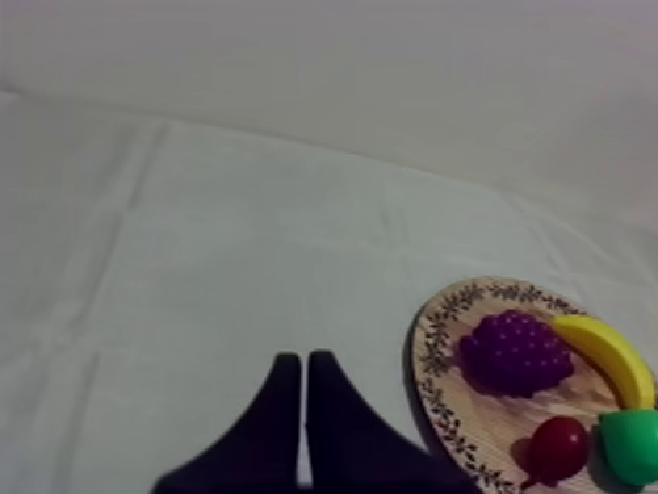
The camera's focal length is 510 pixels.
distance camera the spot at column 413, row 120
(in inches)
Around 27.1 inches.
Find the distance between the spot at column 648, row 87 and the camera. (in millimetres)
Approximately 697 millimetres.
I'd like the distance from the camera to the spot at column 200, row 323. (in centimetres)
The spot at column 200, row 323 sits about 37.5 centimetres away.
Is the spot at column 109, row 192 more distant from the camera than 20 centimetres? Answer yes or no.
yes
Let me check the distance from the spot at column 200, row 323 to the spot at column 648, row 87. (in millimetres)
About 782 millimetres.
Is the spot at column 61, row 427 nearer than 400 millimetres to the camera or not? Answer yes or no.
yes
